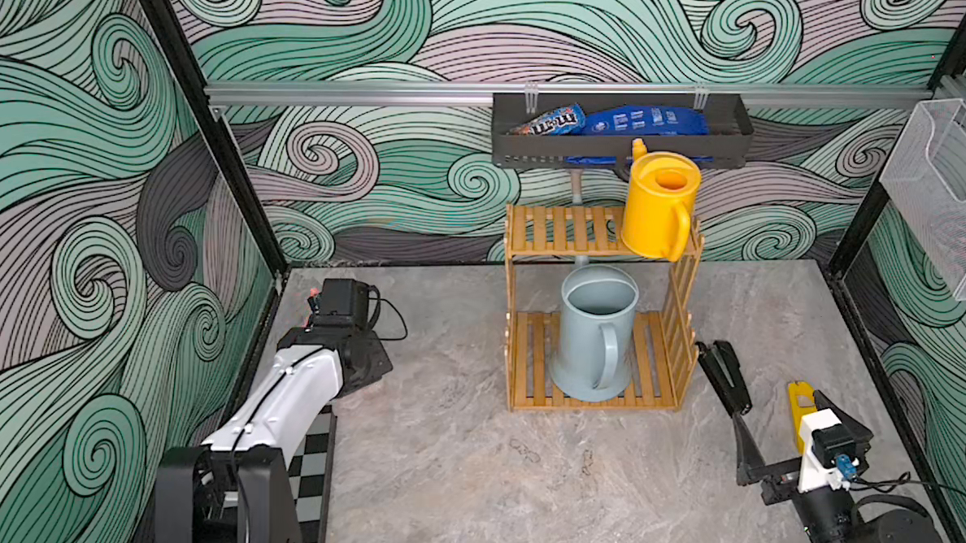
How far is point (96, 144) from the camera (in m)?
0.763
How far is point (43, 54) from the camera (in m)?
0.681
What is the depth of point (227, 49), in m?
0.932
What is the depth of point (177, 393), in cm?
93.4
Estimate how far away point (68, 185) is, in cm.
71.5
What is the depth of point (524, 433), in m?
0.986
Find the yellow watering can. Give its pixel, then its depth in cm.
(655, 223), 79.2 cm
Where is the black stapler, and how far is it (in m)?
(721, 365), 1.054 m
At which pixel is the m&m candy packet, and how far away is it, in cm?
(569, 121), 93.2 cm
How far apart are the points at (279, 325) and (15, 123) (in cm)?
55.1
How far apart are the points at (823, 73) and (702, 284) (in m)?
0.435
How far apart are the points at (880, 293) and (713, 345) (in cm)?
36.0
